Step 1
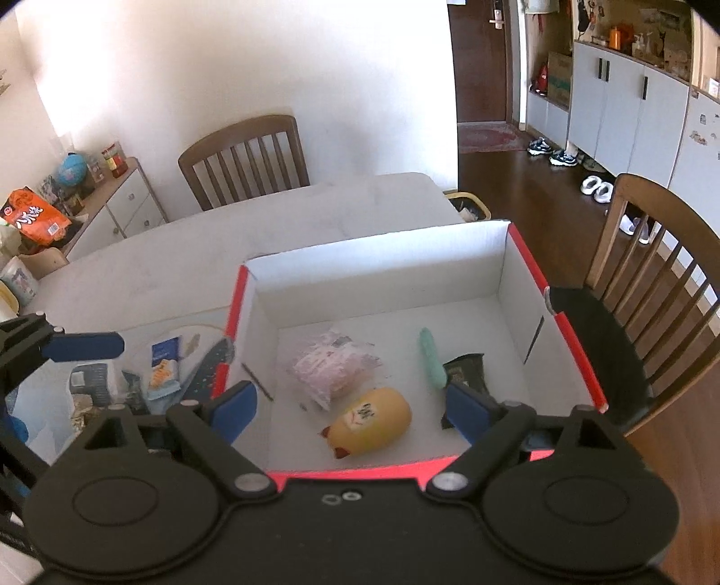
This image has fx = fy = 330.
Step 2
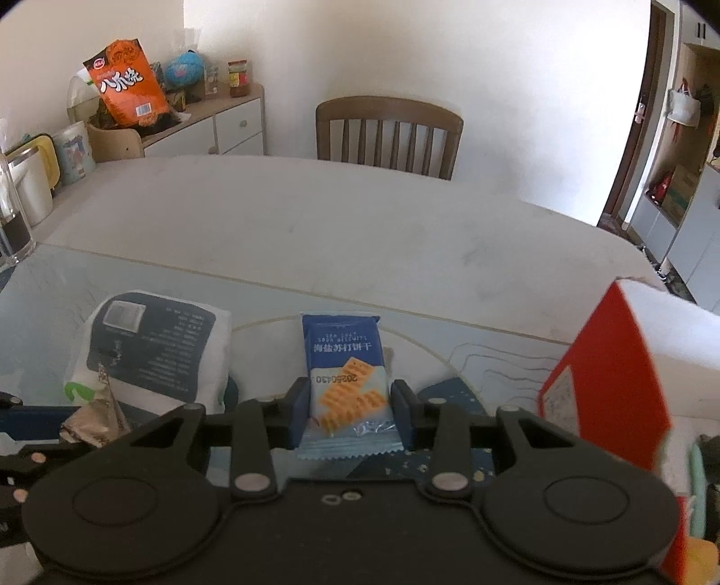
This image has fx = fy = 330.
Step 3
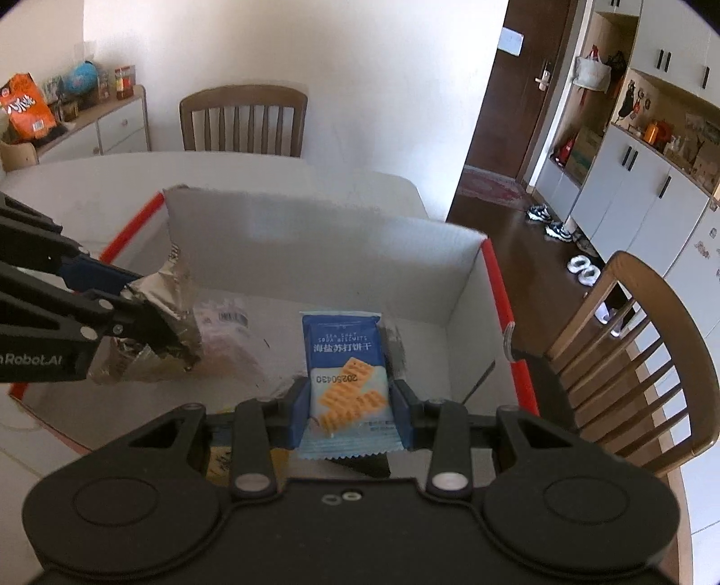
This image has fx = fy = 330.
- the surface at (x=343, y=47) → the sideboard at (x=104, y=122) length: 33.1 in
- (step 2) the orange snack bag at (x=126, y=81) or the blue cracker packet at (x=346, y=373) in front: the blue cracker packet
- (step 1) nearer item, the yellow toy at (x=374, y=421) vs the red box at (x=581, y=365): the red box
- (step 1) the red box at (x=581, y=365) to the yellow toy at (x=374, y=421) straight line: 6.5 in
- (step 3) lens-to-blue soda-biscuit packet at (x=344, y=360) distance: 6.2 in
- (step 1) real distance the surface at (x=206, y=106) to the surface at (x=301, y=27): 17.5 in
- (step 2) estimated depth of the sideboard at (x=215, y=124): 31.0 in
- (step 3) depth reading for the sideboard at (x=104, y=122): 30.0 in
